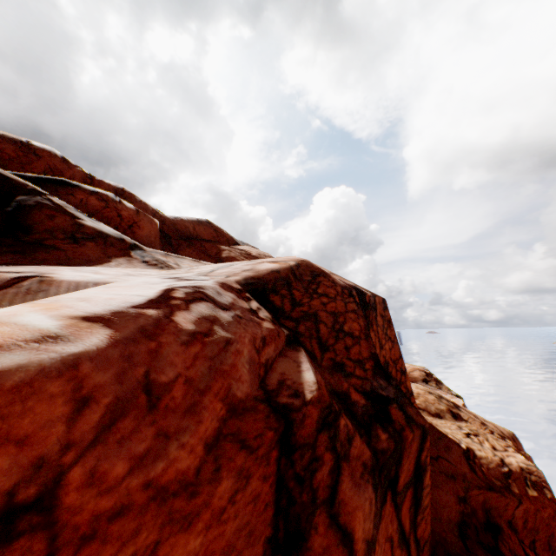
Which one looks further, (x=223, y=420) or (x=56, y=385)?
(x=223, y=420)

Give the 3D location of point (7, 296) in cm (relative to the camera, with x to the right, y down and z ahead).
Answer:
(-531, 37, 545)

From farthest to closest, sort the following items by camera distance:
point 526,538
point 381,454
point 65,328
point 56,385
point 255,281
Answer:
point 526,538, point 255,281, point 381,454, point 65,328, point 56,385

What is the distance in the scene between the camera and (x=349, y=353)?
21.9 ft

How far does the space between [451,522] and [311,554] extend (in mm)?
7757

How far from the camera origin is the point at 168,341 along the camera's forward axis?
3123 millimetres

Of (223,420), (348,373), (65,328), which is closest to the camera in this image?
(65,328)

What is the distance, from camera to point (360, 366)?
652 cm

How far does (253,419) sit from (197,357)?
4.41ft

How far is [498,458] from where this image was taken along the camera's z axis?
35.8 ft

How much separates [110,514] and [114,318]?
1786 millimetres

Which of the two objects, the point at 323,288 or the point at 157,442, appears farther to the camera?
the point at 323,288

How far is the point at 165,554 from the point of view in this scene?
2.72 metres

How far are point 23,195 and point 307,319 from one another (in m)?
11.0

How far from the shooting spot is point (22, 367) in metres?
2.07

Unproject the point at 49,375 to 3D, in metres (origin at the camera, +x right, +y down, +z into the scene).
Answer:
(-1.75, 0.75, 2.13)

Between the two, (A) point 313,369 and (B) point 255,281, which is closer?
(A) point 313,369

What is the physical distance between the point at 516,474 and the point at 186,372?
45.3 feet

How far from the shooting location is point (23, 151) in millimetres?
14539

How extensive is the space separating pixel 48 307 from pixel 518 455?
1683 centimetres

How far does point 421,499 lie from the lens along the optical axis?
6.67m

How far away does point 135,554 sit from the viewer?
100 inches

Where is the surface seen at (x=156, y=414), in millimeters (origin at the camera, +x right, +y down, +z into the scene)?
(-1245, 1405, 2855)
